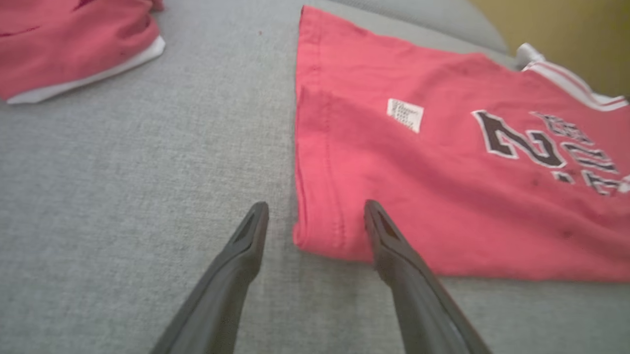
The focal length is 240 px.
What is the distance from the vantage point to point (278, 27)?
21.2cm

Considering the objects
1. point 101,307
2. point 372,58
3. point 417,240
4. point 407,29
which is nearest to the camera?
point 101,307

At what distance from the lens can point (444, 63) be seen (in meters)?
0.215

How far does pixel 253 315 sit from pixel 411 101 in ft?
0.530

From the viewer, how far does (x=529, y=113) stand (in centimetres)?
20.8

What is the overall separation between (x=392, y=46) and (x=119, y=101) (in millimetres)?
218

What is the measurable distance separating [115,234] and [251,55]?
14.3 centimetres

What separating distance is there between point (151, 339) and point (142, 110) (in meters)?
0.109

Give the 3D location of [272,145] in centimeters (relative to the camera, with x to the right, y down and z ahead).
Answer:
(-2.4, -1.8, 13.3)

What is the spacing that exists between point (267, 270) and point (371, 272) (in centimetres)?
4.7

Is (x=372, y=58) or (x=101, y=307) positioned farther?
(x=372, y=58)

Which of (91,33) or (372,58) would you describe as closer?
(91,33)

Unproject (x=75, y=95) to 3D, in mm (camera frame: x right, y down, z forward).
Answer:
(-131, -45, 124)

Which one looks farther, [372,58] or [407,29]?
[407,29]

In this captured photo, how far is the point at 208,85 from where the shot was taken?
0.148 m

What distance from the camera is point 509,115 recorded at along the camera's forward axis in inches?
7.75

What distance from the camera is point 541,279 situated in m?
0.130

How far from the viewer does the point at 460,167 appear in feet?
0.442

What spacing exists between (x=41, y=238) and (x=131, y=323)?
5.0 centimetres

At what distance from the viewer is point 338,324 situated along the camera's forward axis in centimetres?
10.0

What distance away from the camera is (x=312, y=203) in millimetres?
107

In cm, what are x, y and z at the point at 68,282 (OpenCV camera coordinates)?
(-9.1, 3.9, 8.5)

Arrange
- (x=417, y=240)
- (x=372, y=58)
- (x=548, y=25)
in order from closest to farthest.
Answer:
(x=417, y=240)
(x=372, y=58)
(x=548, y=25)
